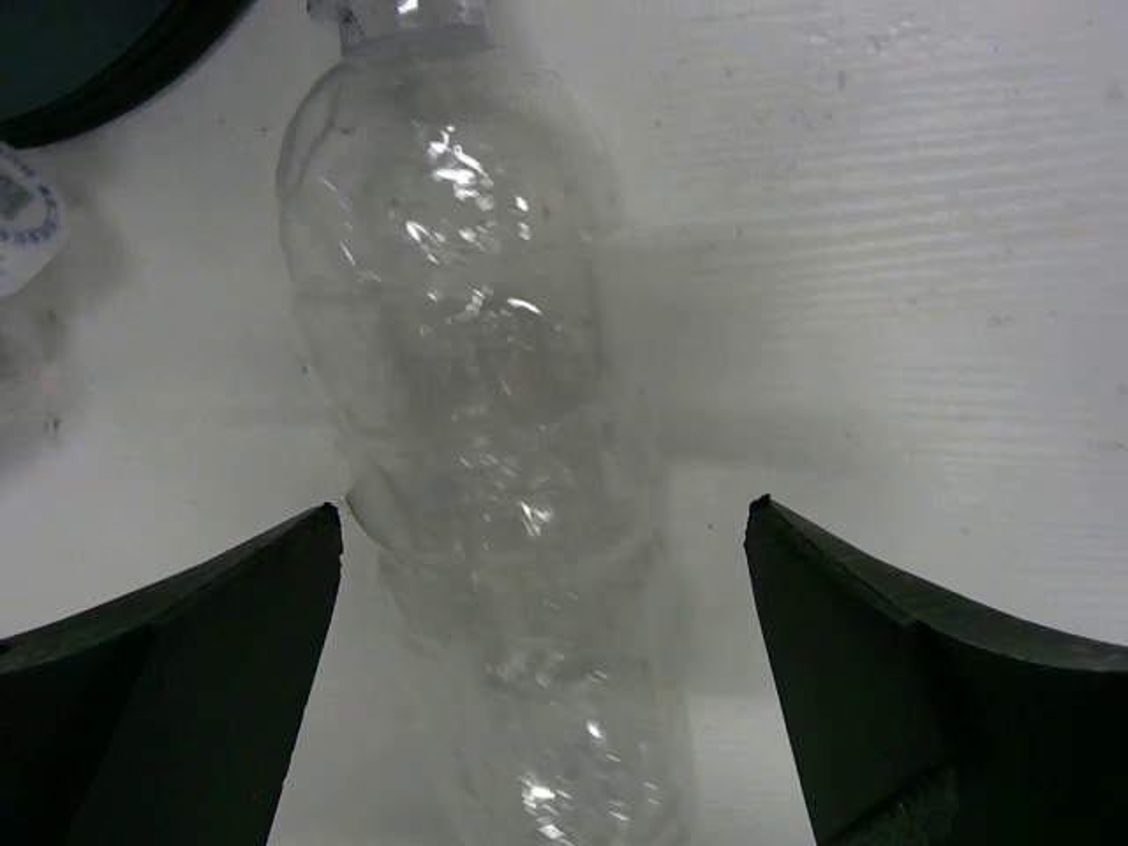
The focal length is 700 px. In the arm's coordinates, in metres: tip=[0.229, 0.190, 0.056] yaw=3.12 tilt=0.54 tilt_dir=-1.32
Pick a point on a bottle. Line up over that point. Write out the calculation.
Bottle: pixel (448, 192)
Where the gripper would land: (567, 461)
Offset right in the image ≈ -0.025 m
Offset up in the image ≈ 0.065 m
Image right, in the arm's axes = (cos(yaw), sin(yaw)) = (cos(3.12), sin(3.12)) = (-1.000, 0.022)
Image up, in the arm's axes = (-sin(yaw), cos(yaw)) = (-0.022, -1.000)
Move = offset right × image right + offset up × image up = -0.025 × (-1.000, 0.022) + 0.065 × (-0.022, -1.000) = (0.024, -0.066) m
Goal = tip + move = (0.229, 0.190) + (0.024, -0.066) = (0.253, 0.124) m
Length of the move = √(0.024² + (-0.066)²) = 0.070 m
Lined up before moving (within 0.02 m)? 0.070 ≥ 0.02, so no
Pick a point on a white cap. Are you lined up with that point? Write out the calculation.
White cap: pixel (32, 215)
Where the gripper would land: (567, 461)
Offset right in the image ≈ -0.104 m
Offset up in the image ≈ 0.064 m
Image right, in the arm's axes = (cos(yaw), sin(yaw)) = (cos(3.12), sin(3.12)) = (-1.000, 0.022)
Image up, in the arm's axes = (-sin(yaw), cos(yaw)) = (-0.022, -1.000)
Move = offset right × image right + offset up × image up = -0.104 × (-1.000, 0.022) + 0.064 × (-0.022, -1.000) = (0.103, -0.066) m
Goal = tip + move = (0.229, 0.190) + (0.103, -0.066) = (0.332, 0.124) m
Length of the move = √(0.103² + (-0.066)²) = 0.122 m
Lined up (within 0.02 m)? 0.122 ≥ 0.02, so no
